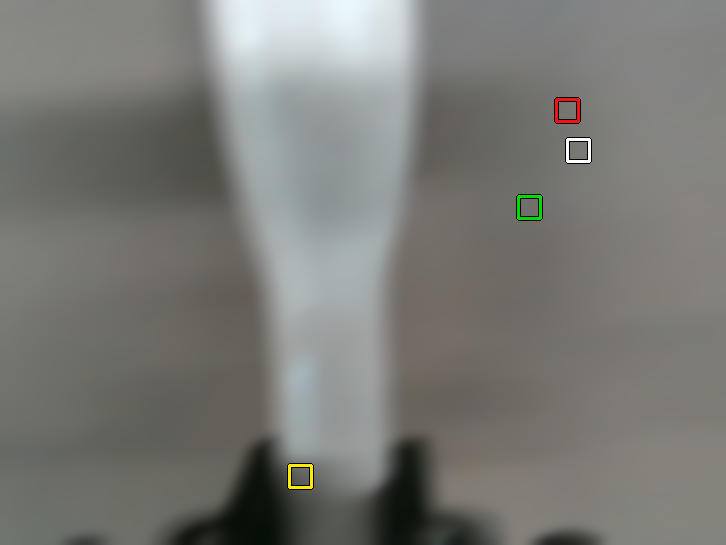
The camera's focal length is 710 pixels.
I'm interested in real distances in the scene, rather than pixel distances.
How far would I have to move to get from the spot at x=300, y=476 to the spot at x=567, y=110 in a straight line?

109 mm

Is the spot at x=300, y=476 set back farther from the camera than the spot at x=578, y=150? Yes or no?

No

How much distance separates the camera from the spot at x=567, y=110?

176 mm

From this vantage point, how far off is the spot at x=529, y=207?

186 mm

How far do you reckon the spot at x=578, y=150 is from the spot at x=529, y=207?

19 mm

